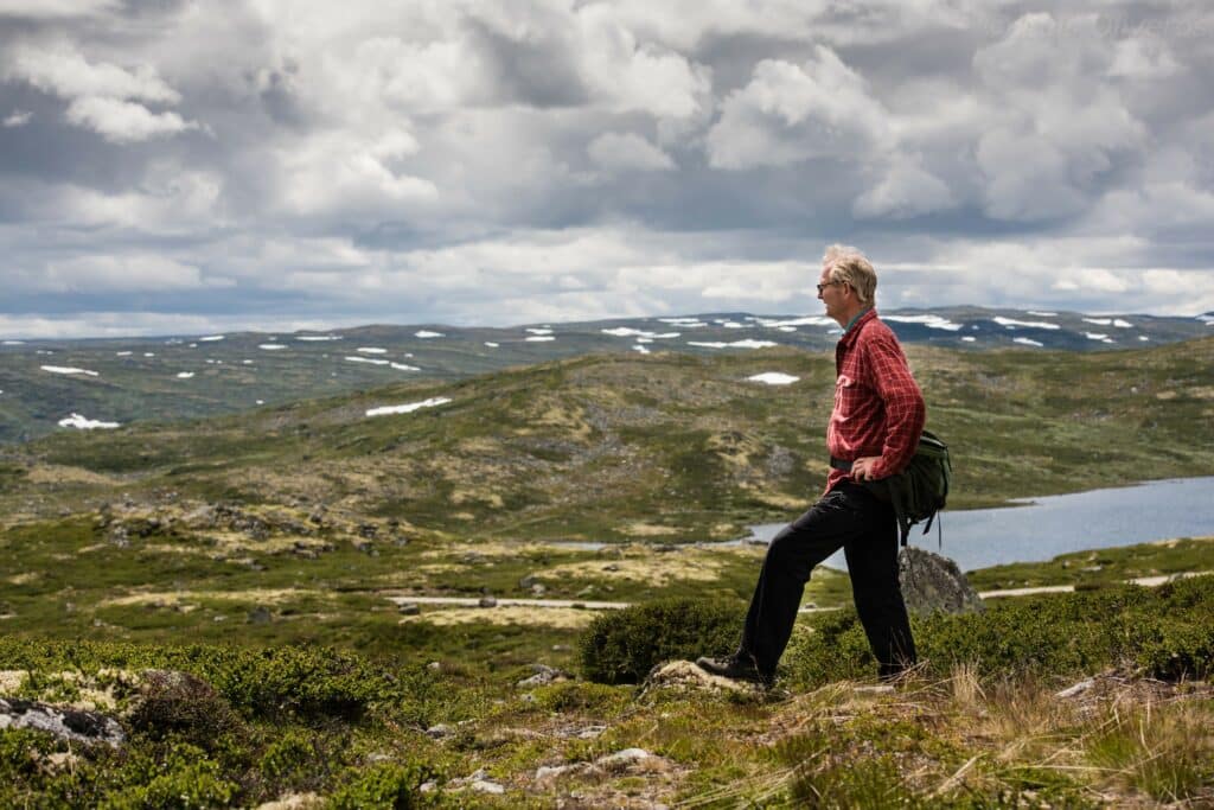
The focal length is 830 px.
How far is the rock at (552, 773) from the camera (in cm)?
882.0
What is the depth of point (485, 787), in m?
8.469
